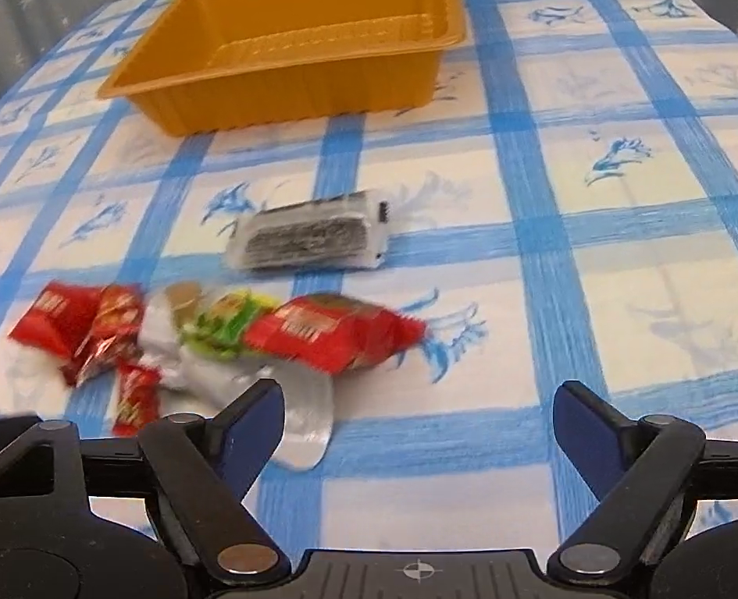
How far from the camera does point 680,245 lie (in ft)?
0.871

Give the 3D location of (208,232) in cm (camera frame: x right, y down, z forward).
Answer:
(-9.9, -4.0, 34.9)

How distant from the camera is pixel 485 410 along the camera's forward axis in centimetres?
23.4

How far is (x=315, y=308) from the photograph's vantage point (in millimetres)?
235

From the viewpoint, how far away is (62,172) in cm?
44.3

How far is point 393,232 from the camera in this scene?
1.034ft

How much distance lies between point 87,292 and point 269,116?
0.186 m

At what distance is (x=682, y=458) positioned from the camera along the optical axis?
0.076 m

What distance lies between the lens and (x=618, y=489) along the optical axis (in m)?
0.070

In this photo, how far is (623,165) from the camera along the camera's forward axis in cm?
31.4

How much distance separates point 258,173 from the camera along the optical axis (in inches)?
14.94

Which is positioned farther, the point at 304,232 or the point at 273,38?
the point at 273,38

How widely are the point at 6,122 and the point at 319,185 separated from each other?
0.448m

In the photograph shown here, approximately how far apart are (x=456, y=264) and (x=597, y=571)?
24.1 centimetres

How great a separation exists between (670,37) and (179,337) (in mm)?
433

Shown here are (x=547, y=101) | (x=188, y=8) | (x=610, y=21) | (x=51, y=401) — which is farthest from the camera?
(x=188, y=8)

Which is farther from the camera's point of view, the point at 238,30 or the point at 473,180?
the point at 238,30

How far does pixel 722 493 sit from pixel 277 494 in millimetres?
183

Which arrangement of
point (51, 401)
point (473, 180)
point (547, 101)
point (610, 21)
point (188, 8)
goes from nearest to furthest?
point (51, 401)
point (473, 180)
point (547, 101)
point (610, 21)
point (188, 8)

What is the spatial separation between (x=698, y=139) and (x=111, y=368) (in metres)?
0.371

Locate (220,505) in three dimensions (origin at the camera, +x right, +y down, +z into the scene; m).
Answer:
(-0.019, 0.027, 0.071)

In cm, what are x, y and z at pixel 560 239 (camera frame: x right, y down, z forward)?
(9.7, -3.0, 28.6)

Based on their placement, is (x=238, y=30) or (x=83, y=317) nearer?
(x=83, y=317)
